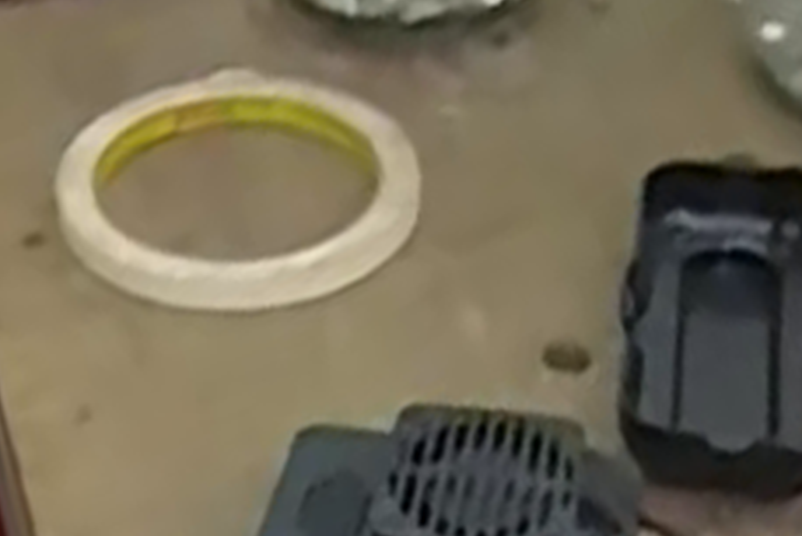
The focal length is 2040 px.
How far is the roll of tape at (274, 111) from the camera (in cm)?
57.1
